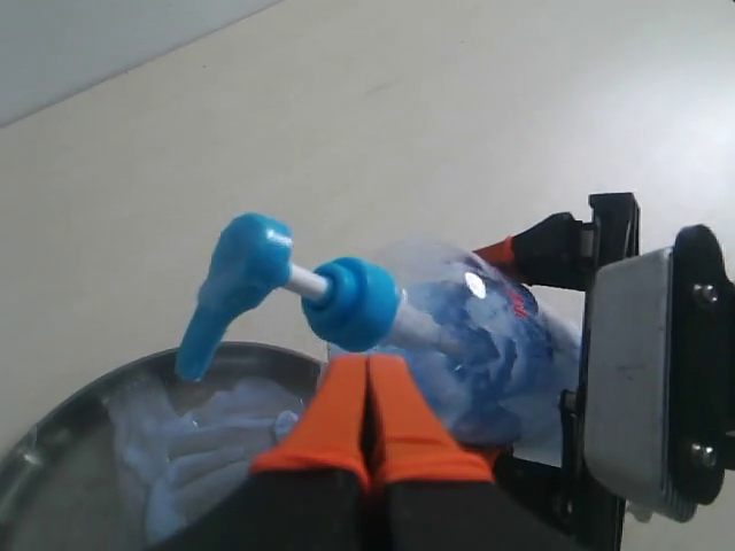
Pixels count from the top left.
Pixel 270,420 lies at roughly 348 mm from the camera.
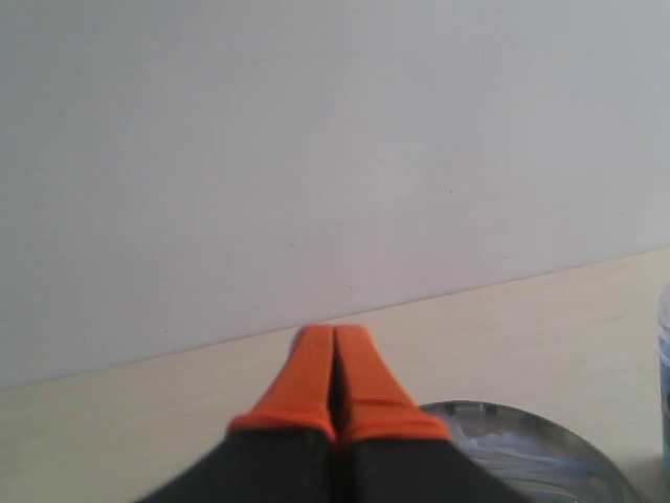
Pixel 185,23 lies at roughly 533 mm from the camera.
